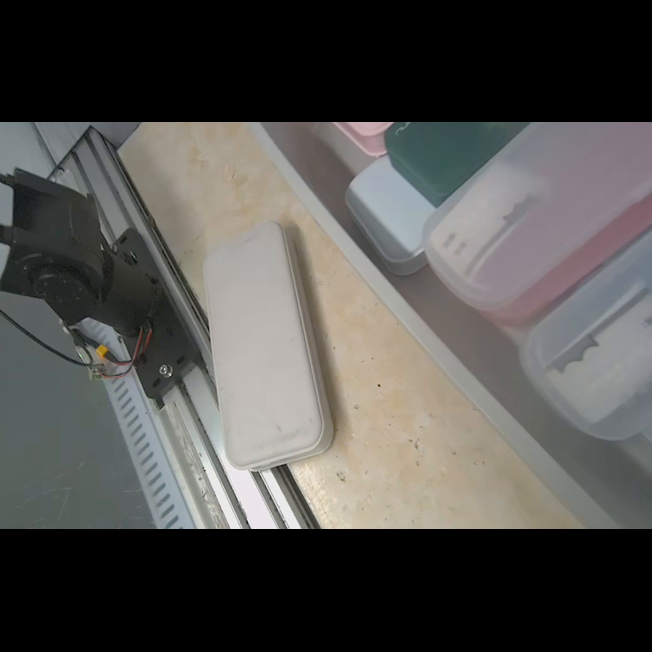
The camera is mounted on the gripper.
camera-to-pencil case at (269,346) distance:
31.7 cm
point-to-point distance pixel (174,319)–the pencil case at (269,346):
13.2 cm
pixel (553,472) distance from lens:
17.1 cm
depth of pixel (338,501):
28.4 cm
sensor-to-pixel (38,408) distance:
44.3 cm
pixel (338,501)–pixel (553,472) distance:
16.0 cm
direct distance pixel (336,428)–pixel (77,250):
24.6 cm
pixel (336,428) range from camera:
30.0 cm
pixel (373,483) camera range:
27.9 cm
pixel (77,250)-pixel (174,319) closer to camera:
pixel (77,250)
